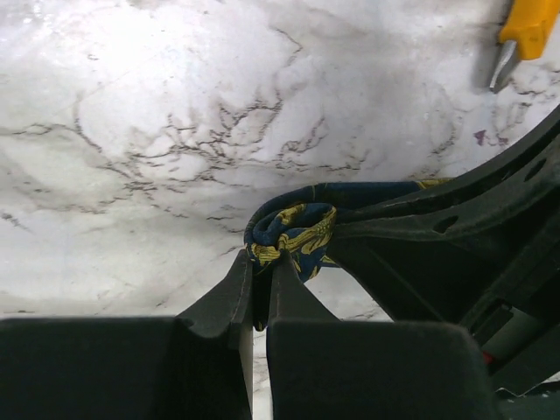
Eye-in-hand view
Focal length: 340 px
1. Measured from the camera, is the point at column 323, row 45 farther than the point at column 535, row 293? Answer yes or no.
Yes
2. What's the distance from my viewpoint to the point at column 543, row 52? Tell me briefly.
Looks like 188 millimeters.
3. Tell me the distance from the camera to the point at column 304, row 255. Tell me briefly.
About 155 millimeters.
4. Looking at this photo, what's the depth of the point at column 373, row 318? Tell me briefly.
Estimated at 232 millimeters.
5. Give me the range from the camera to the point at column 170, row 65. Tell me briefly.
About 154 millimeters.
6. Tell me the distance from the viewpoint to the point at column 217, row 88. Tell me briefly.
I'd say 162 millimeters.
